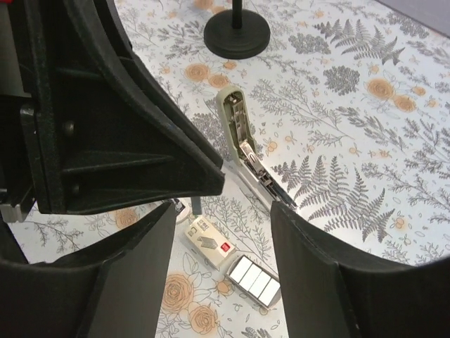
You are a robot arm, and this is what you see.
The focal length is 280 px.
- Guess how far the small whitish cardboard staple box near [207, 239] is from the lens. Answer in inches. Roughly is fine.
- Approximately 12 in.
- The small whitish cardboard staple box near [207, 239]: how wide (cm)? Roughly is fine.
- That'd be about 3 cm.
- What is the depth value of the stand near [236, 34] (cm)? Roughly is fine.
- The depth is 46 cm.
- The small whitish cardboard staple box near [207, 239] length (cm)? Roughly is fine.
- Estimated 6 cm.
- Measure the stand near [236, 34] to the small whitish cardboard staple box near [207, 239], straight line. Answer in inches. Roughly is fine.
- I'd say 13 in.
